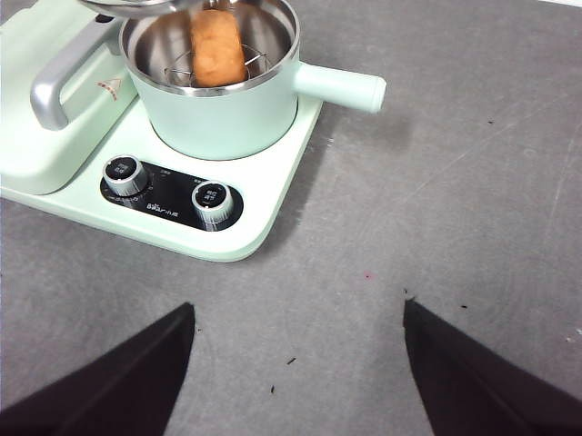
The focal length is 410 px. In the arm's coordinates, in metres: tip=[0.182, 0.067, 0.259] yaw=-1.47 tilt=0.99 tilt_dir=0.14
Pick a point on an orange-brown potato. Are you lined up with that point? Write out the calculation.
Orange-brown potato: pixel (219, 47)
Spot straight below the gripper: below the picture
Error right in the picture: about -0.074 m
Error up in the picture: about 0.276 m
Picture right, in the arm's axes = (cos(yaw), sin(yaw)) = (cos(-1.47), sin(-1.47)) = (0.101, -0.995)
Picture up, in the arm's axes = (-sin(yaw), cos(yaw)) = (0.995, 0.101)
Move = error right * picture right + error up * picture up = -0.074 * (0.101, -0.995) + 0.276 * (0.995, 0.101) = (0.267, 0.102) m
New position = tip + move = (0.182, 0.067) + (0.267, 0.102) = (0.449, 0.169) m
Distance to move = sqrt(0.267^2 + 0.102^2) = 0.286 m
Lined up (within 0.02 m)? 0.286 >= 0.02, so no
